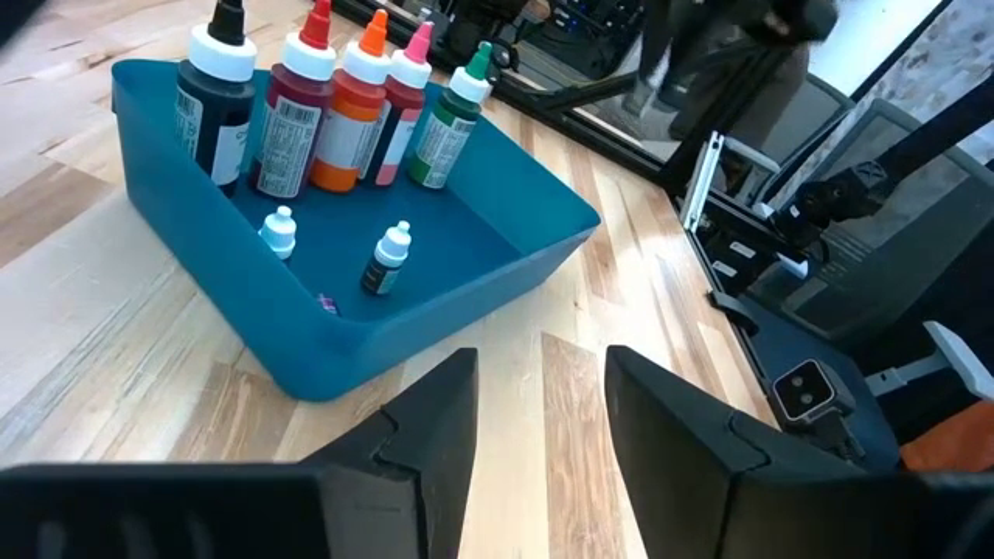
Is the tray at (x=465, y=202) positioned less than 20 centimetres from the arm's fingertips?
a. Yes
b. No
b. No
